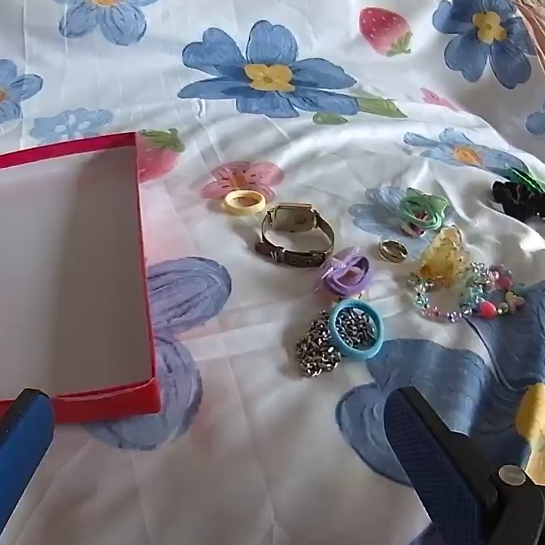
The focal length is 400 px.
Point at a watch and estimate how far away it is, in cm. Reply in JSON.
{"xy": [286, 215], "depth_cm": 32.2}
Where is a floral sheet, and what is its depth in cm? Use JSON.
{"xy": [319, 56], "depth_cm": 62.0}
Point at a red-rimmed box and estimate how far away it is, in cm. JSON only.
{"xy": [10, 283], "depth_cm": 25.9}
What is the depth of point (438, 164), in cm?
38.3
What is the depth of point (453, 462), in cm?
6.9
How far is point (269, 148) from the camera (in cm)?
42.2
